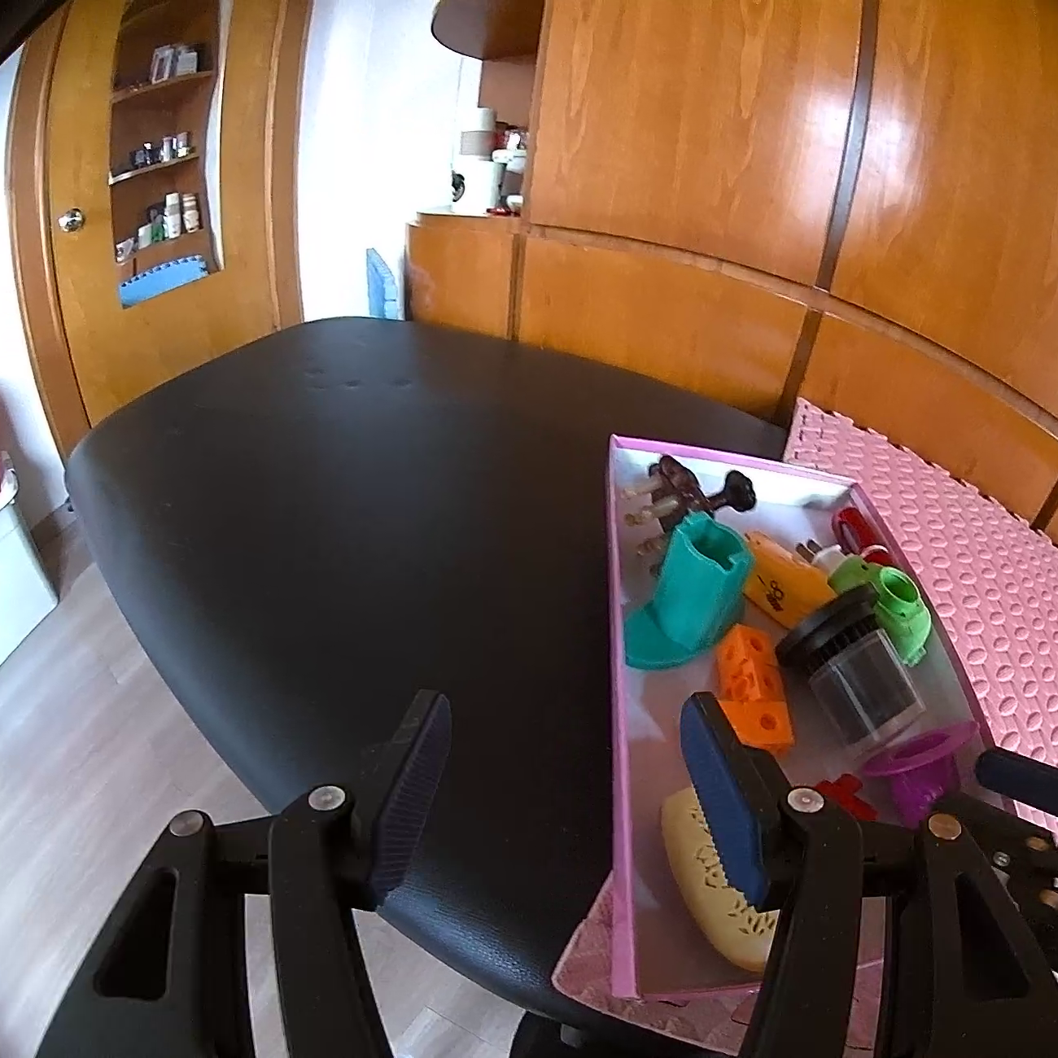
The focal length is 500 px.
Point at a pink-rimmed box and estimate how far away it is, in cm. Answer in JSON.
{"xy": [664, 956], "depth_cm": 12.8}
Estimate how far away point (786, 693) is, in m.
0.212
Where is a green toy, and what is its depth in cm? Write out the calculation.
Location: (696, 604)
Endpoints: (655, 669), (729, 528)
Apparent size = sqrt((729 - 655)^2 + (669 - 528)^2) = 159 px
Physical size ≈ 6.9 cm
Depth = focal length * physical size / apparent size = 500 * 6.9 / 159 = 21.7 cm
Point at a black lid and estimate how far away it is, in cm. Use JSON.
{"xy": [845, 618], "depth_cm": 18.8}
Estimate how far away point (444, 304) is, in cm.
69.1
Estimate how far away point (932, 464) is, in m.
0.466
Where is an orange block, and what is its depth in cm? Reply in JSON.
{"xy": [763, 725], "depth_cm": 18.1}
